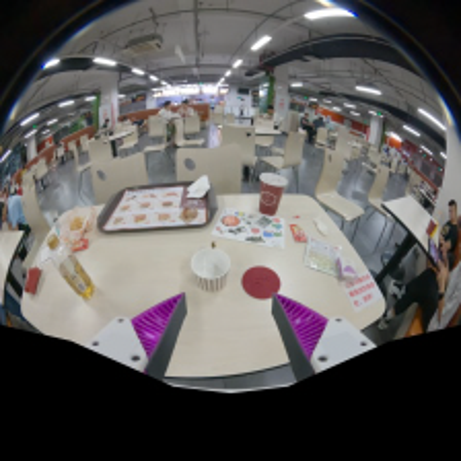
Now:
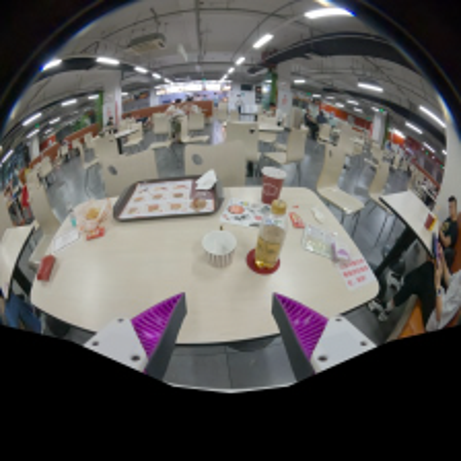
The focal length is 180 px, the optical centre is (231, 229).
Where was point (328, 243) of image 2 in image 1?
[332, 259]
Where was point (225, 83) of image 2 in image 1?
[222, 86]
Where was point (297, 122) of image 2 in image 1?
[293, 126]
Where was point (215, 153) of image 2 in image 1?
[208, 157]
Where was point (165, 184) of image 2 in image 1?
[155, 191]
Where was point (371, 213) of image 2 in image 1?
[370, 218]
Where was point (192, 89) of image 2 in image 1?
[189, 92]
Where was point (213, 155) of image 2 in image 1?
[206, 159]
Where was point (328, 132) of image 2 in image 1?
[325, 136]
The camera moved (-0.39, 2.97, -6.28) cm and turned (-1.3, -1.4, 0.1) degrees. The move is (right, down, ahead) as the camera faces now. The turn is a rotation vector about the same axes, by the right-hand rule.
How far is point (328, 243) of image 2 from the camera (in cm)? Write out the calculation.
Match in image 1: (332, 259)
Lens distortion: too large to triangulate
Depth by eye: about 51.5 cm
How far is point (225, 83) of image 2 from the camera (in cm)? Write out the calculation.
Match in image 1: (222, 86)
Lens distortion: too large to triangulate
Depth by eye: about 544.1 cm
